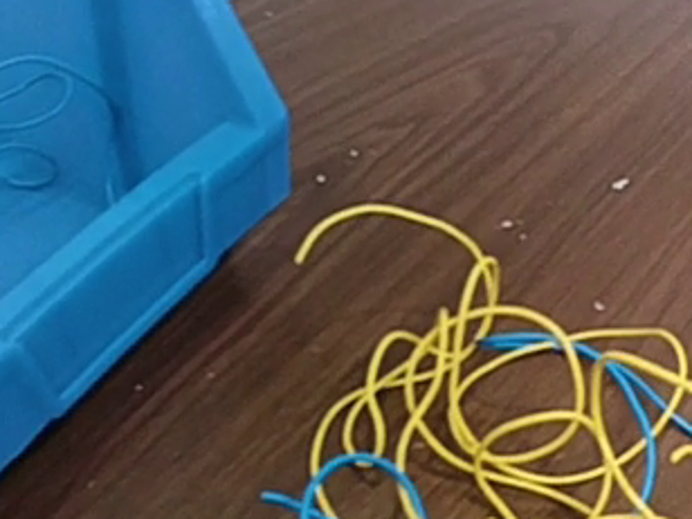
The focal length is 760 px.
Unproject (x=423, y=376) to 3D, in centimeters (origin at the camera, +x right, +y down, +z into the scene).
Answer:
(2.3, 3.5, 22.6)

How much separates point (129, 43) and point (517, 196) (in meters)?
0.158

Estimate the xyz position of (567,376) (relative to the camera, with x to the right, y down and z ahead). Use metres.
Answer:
(0.070, 0.036, 0.229)

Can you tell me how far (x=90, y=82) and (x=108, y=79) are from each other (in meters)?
0.010

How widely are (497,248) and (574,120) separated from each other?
104 mm

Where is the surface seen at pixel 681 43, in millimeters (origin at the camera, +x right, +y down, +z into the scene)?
(199, -135, 416)

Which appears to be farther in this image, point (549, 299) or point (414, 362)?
point (549, 299)

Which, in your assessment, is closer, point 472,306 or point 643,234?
point 472,306

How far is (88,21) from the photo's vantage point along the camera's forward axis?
9.59 inches

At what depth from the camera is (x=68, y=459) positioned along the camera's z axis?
20.6 centimetres

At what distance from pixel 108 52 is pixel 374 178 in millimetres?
115

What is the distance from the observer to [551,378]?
22.9cm

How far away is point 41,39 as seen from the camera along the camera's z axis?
0.865 feet

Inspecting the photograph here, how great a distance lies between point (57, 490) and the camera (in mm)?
198

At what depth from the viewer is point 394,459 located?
0.679 ft

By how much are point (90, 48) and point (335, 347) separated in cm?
13.5

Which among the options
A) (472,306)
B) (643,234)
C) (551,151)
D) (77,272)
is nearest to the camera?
(77,272)

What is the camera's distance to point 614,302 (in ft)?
0.831

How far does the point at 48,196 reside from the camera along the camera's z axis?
294mm

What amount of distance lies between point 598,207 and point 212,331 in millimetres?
159

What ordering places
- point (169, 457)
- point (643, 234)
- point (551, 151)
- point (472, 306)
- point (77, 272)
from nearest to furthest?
point (77, 272) → point (169, 457) → point (472, 306) → point (643, 234) → point (551, 151)

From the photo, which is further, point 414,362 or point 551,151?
point 551,151

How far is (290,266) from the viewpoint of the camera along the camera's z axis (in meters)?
0.265
